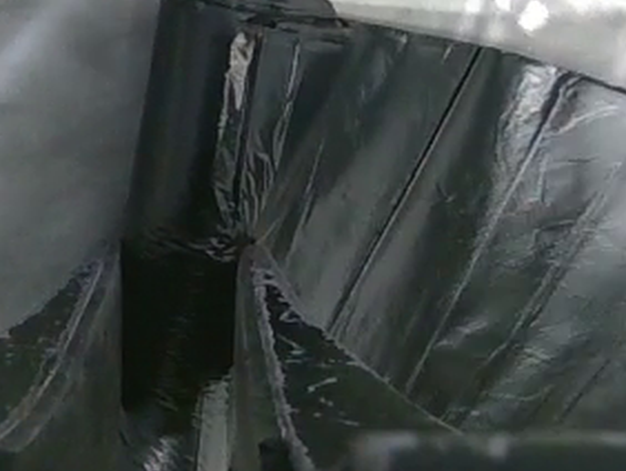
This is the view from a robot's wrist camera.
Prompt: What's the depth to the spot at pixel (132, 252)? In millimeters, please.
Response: 135 mm

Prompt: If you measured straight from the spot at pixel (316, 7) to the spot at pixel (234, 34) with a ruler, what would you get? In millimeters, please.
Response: 23 mm

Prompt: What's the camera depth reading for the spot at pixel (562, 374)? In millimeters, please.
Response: 248 mm

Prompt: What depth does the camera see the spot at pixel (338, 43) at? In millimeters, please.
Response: 149 mm

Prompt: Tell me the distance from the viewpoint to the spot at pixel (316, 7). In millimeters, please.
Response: 144 mm

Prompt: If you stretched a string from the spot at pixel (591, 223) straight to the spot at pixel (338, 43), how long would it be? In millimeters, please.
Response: 105 mm

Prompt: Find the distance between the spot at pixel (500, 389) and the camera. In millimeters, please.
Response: 235 mm

